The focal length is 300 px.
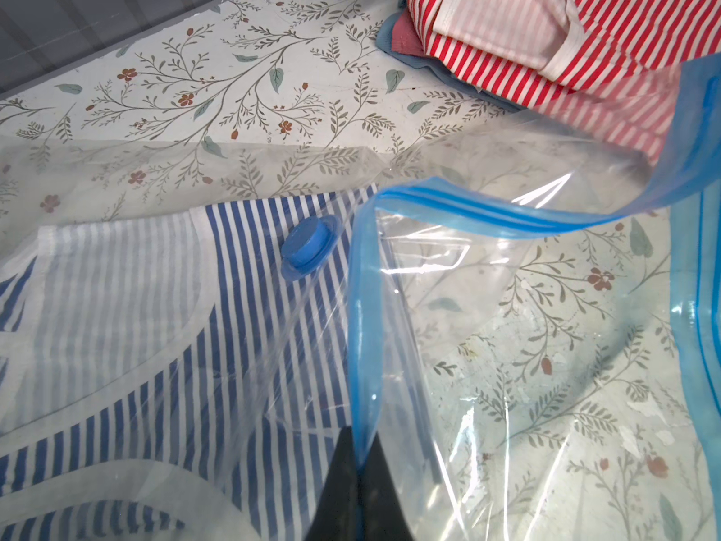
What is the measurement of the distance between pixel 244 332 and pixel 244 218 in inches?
3.43

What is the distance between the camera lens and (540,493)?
18.9 centimetres

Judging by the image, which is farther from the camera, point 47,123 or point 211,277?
point 47,123

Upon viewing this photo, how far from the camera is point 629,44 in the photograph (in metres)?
0.26

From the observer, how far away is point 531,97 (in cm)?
26.2

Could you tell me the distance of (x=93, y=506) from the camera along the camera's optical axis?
7.28 inches

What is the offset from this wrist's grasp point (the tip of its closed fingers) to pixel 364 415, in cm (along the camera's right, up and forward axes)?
(0.2, 0.7, 0.1)

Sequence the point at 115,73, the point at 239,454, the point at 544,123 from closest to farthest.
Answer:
the point at 239,454, the point at 544,123, the point at 115,73

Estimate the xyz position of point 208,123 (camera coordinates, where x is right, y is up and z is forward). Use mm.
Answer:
(-145, 131, 287)

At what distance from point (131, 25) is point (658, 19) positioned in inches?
21.26

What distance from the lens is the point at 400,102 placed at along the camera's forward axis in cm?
29.4

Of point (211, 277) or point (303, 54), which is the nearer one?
point (211, 277)

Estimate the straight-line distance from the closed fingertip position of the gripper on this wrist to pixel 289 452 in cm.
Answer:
12.2

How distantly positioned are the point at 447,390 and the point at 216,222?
212mm

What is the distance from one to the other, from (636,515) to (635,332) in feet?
0.35

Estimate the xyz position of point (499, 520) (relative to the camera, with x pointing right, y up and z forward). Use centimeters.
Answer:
(8.3, -14.1, 18.5)

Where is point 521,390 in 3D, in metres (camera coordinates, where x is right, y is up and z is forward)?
(0.109, -0.076, 0.208)

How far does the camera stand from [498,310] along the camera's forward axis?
22.6 centimetres

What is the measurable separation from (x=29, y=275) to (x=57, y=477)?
0.473 ft

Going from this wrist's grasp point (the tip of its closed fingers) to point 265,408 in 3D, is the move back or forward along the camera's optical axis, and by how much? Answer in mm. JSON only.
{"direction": "forward", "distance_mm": 105}

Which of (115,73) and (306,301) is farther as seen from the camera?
(115,73)

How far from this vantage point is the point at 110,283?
0.23 meters

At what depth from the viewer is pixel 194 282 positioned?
0.23m

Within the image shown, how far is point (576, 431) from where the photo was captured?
200 millimetres

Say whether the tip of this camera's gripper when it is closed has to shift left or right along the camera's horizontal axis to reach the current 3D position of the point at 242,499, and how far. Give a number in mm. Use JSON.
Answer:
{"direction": "left", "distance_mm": 71}

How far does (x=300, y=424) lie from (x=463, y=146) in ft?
0.82

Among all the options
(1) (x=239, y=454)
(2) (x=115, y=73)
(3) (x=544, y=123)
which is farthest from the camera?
(2) (x=115, y=73)
